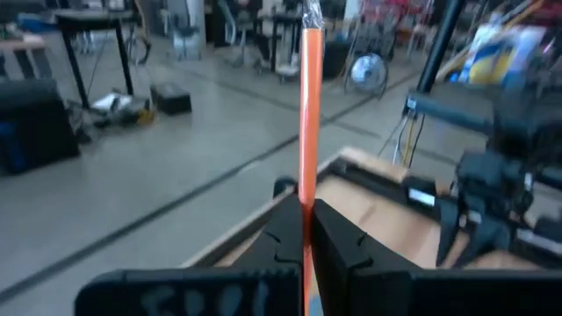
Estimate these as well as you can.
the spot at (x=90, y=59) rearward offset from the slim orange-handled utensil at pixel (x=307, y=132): 3.80 m
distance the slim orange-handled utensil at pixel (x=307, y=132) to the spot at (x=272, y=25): 4.32 m
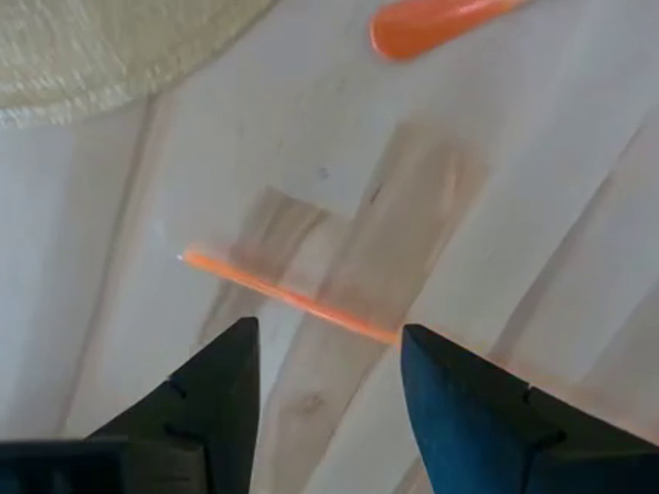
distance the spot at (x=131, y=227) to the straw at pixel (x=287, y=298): 0.08 m
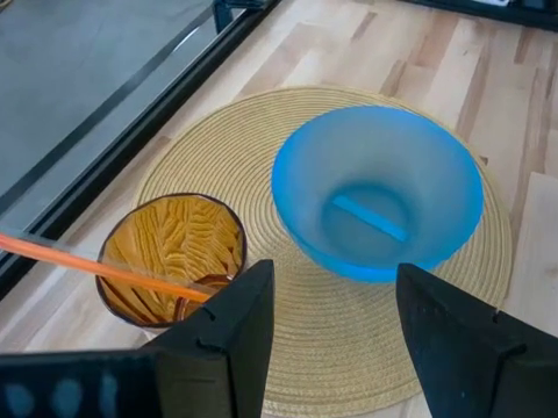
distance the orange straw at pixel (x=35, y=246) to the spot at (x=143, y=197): 0.19 m
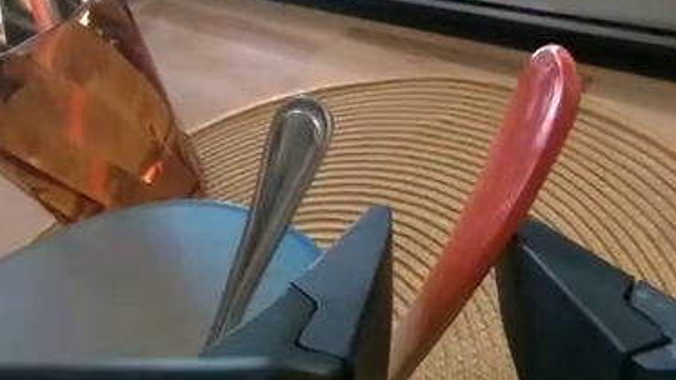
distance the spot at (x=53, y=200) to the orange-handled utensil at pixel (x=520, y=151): 0.23 m
